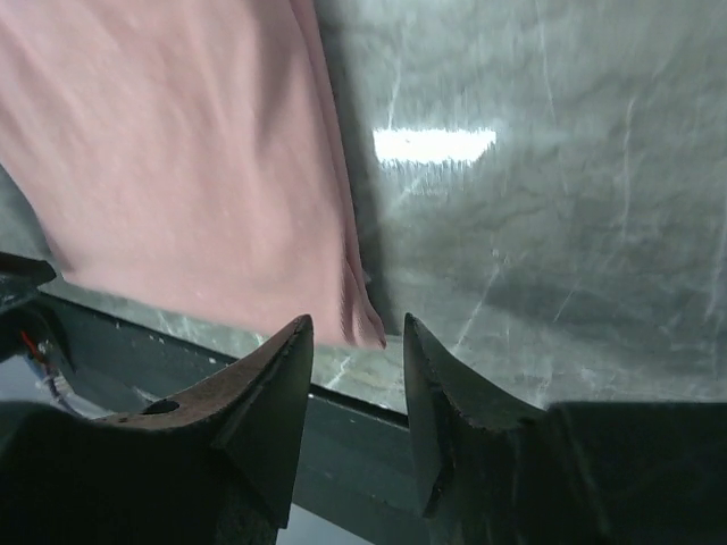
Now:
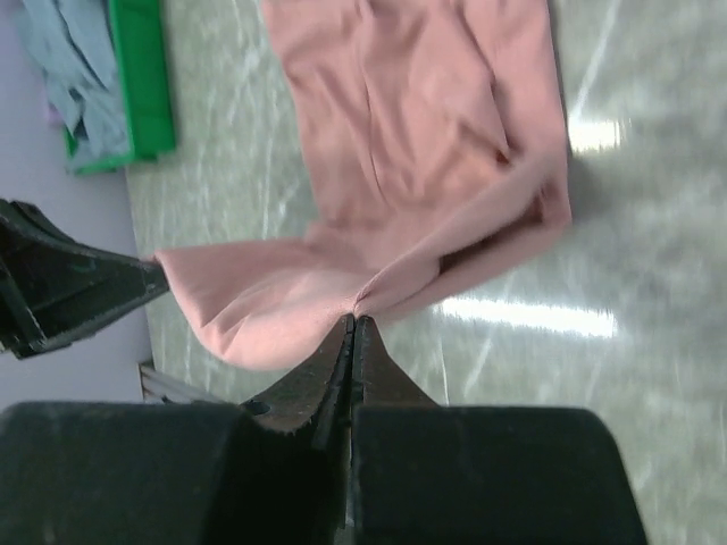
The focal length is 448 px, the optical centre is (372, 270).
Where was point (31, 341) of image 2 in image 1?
moved
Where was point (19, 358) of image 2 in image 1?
out of view
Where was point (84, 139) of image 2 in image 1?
out of view
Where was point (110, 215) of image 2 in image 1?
out of view
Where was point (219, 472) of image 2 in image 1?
on the gripper
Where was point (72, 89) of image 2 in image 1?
out of view
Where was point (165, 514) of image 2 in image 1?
on the gripper
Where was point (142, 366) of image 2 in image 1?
out of view
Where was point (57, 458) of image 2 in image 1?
on the gripper
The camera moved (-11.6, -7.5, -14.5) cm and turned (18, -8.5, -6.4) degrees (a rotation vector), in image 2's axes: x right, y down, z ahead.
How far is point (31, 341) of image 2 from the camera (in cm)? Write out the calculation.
Match in image 1: it moved, so can't triangulate
Depth by eye: about 26.3 cm
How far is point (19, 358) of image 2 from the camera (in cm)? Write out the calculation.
Match in image 1: out of view, so can't triangulate
Depth by eye: about 26.1 cm
